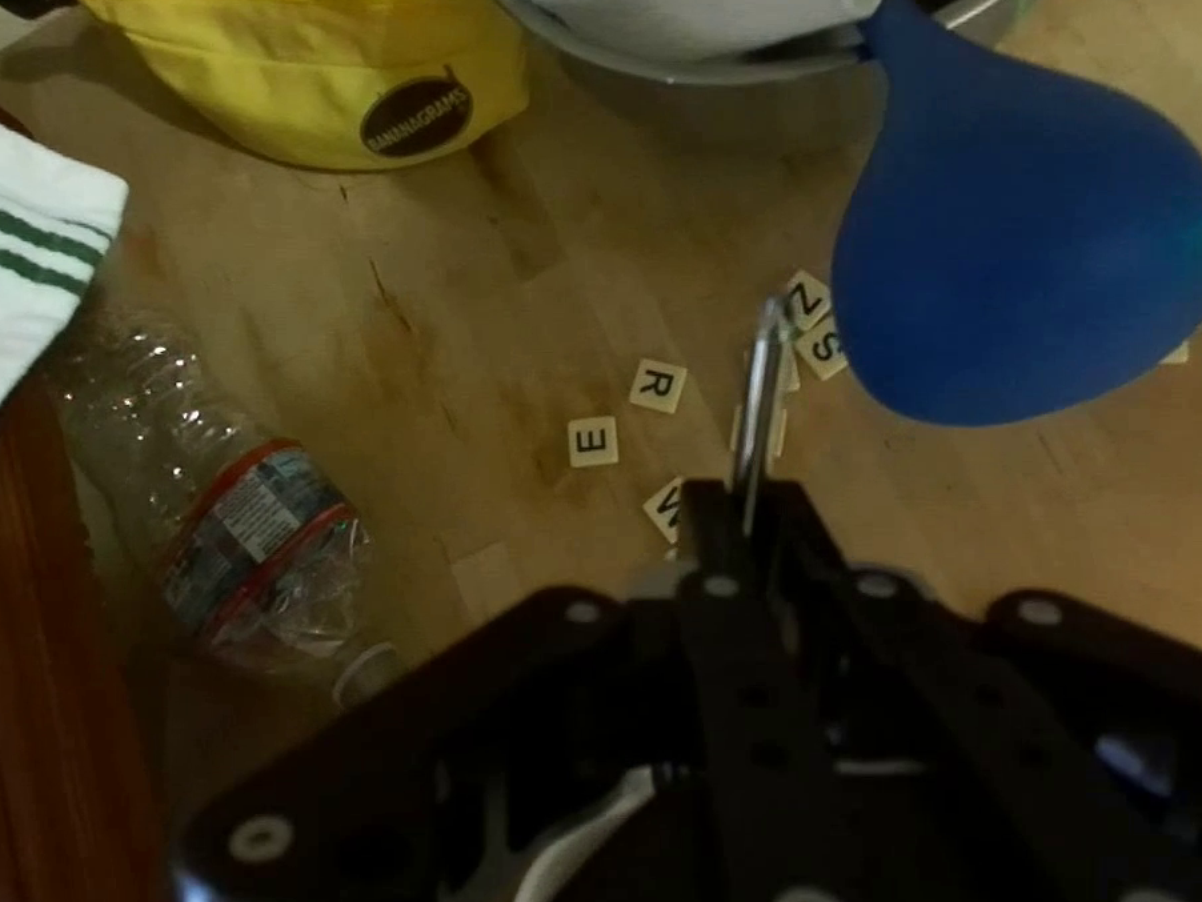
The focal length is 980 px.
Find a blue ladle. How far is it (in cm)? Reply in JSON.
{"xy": [1029, 259], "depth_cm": 20.9}
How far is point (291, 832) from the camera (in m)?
0.085
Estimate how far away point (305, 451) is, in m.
0.409
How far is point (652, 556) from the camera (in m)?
0.364
